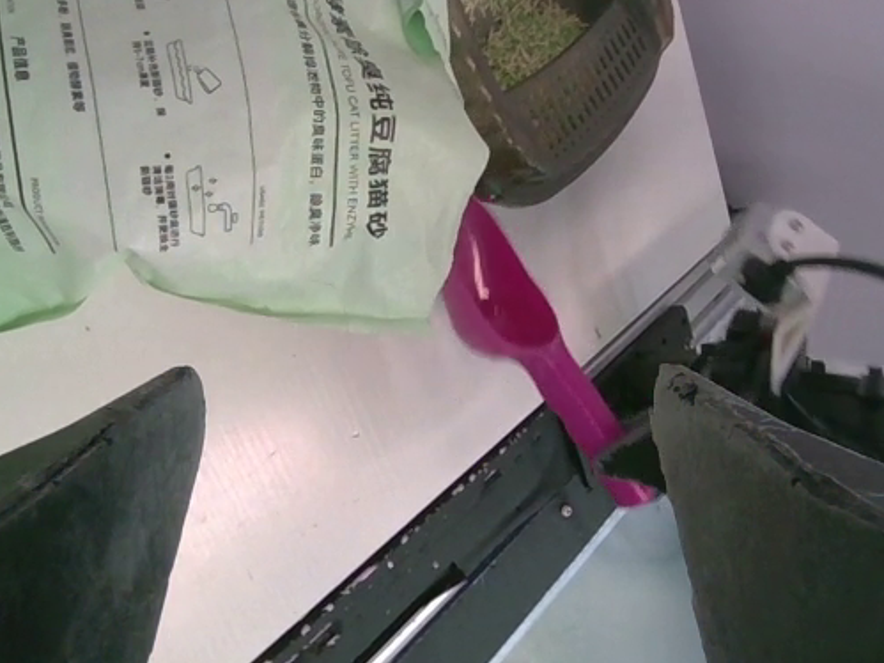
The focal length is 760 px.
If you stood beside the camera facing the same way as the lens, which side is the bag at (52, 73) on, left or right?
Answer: left
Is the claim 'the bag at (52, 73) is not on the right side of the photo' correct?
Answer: yes
